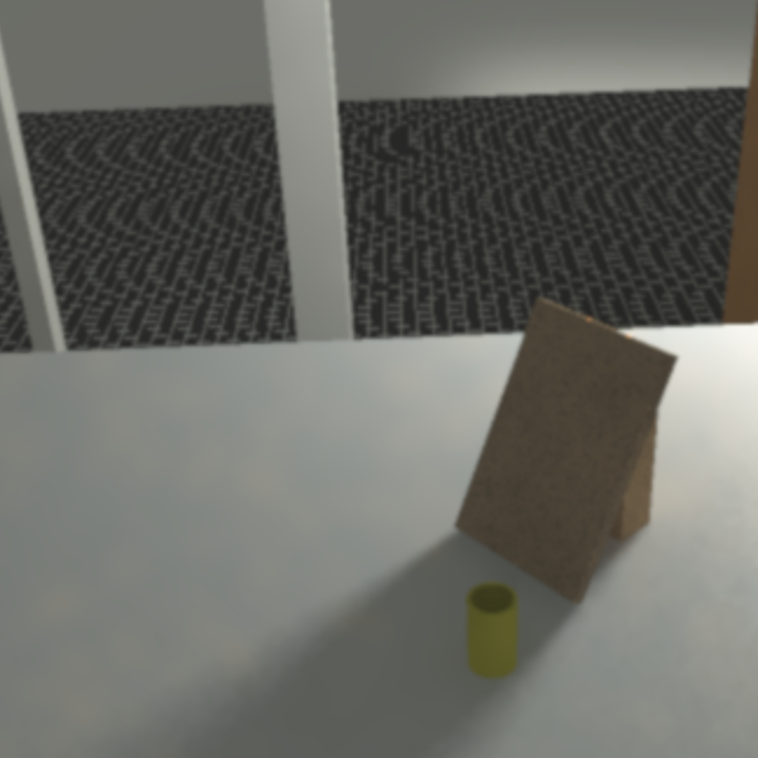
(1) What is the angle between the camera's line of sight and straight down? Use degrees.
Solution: 61
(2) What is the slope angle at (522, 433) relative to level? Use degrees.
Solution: 62
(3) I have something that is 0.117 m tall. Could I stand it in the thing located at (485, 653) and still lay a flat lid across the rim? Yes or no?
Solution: no
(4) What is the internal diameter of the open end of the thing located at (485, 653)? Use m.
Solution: 0.036
